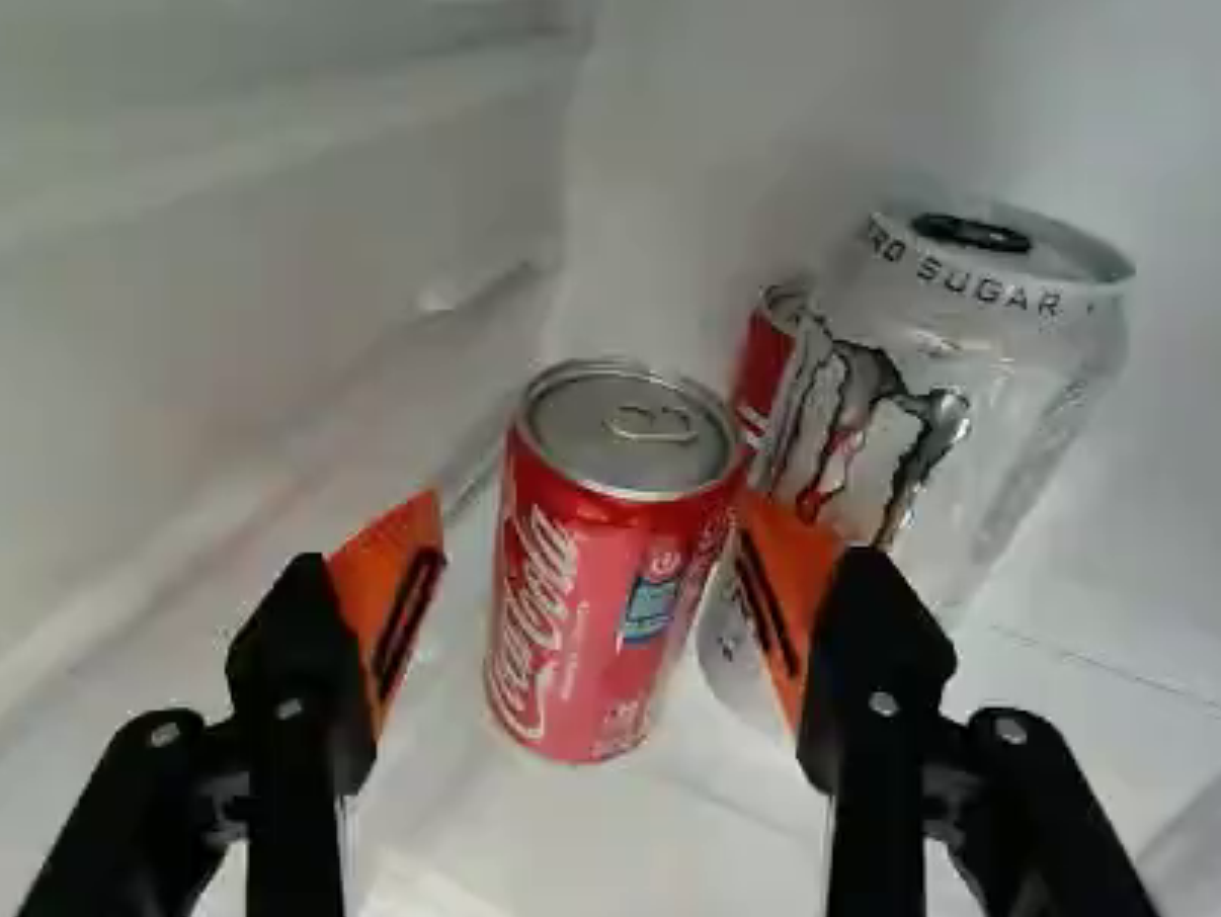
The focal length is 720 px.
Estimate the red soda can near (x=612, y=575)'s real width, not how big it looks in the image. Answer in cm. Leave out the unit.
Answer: 4.9
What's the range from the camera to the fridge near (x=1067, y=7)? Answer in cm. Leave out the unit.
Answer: 19.1
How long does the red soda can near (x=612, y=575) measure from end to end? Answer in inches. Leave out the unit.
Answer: 4.1
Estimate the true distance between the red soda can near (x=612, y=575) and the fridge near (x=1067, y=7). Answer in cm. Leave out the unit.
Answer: 19.2
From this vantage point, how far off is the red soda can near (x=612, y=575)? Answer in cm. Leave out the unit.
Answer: 15.6
